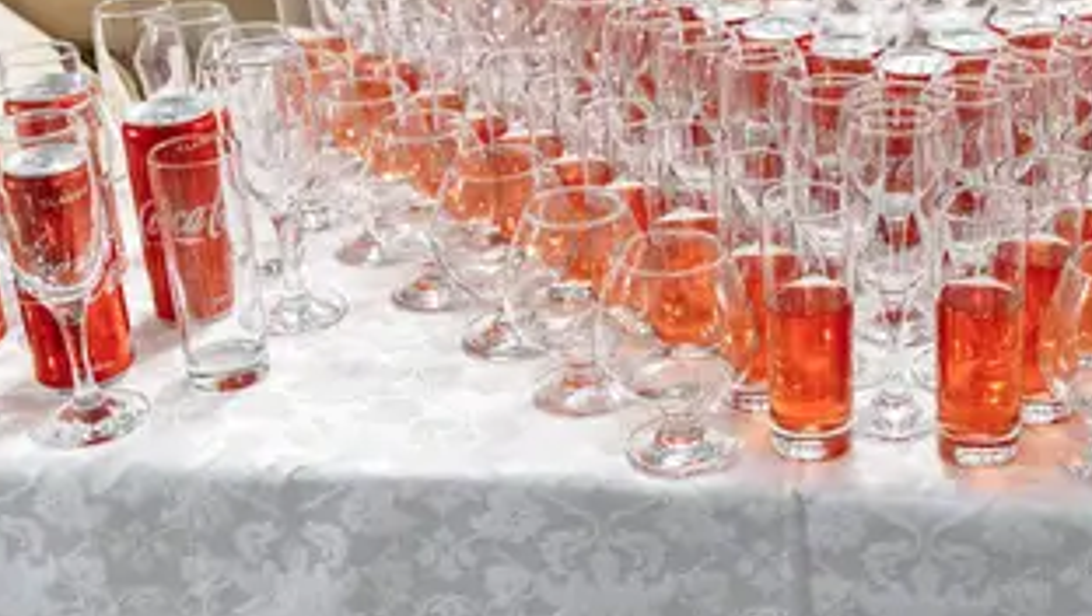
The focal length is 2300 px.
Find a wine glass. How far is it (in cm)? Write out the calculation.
Pixel: (61, 253)
Endpoints: (33, 117), (96, 442)
Span in the image = √((96 − 33)² + (442 − 117)²) = 331 px
Real span ≈ 17.6 cm
Distance = focal length × real span ÷ span in the image = 2300 × 17.6 ÷ 331 = 122.3 cm
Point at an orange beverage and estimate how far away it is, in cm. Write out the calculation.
Pixel: (981, 372)
Endpoints: (978, 463), (981, 278)
Span in the image = √((981 − 978)² + (463 − 278)²) = 185 px
Real span ≈ 9.6 cm
Distance = focal length × real span ÷ span in the image = 2300 × 9.6 ÷ 185 = 119.4 cm
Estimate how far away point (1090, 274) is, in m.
1.212
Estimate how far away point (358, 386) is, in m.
1.262
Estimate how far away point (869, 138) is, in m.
1.272
